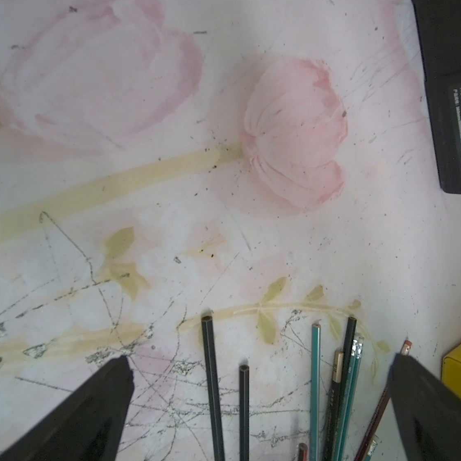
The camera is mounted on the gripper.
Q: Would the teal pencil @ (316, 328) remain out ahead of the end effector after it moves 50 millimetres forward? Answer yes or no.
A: Yes
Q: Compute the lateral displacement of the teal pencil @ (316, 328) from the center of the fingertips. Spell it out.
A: Right forty-eight millimetres
